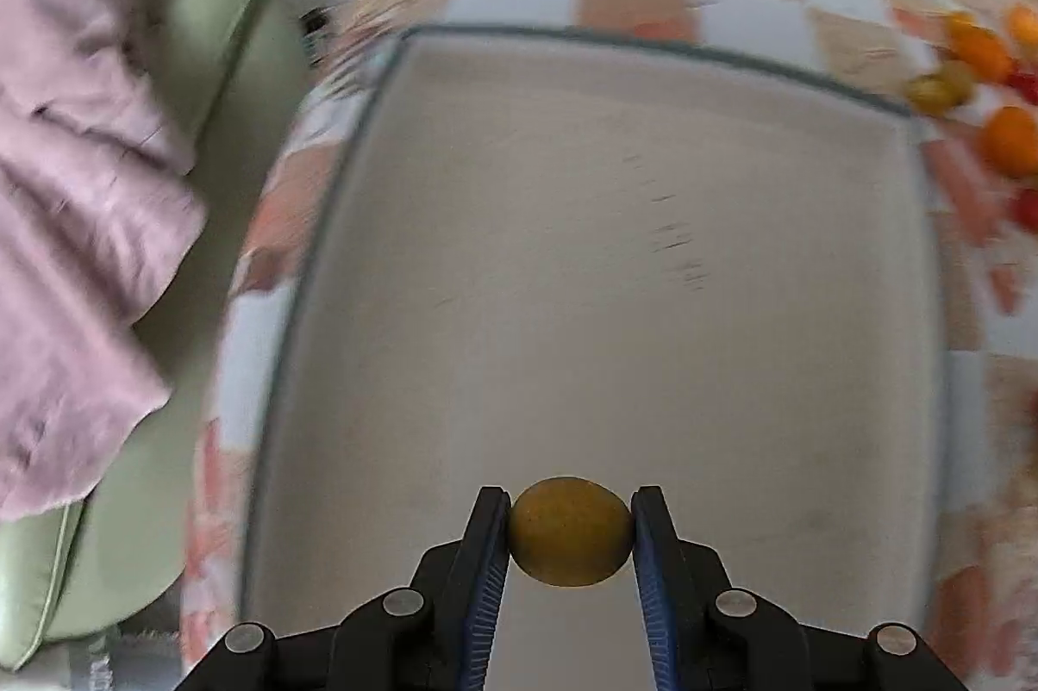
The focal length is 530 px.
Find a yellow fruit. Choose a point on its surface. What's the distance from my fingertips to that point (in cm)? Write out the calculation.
Where the fingertips would meet: at (569, 503), depth ~ 13.1 cm
Yellow fruit: at (567, 529), depth ~ 10.6 cm
Ahead = object depth - fingertip depth = 10.6 - 13.1 = -2.5 cm
Right of the fingertips ~ 0.0 cm
Down from the fingertips ~ -0.1 cm
Straight-line distance = sqrt(ahead**2 + right**2 + down**2) = sqrt((-2.5)**2 + 0.0**2 + (-0.1)**2) = 2.5 cm
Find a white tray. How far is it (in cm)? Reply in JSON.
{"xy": [620, 264], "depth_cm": 18.3}
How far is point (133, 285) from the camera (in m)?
0.341
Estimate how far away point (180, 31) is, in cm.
39.2
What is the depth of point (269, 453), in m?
0.139
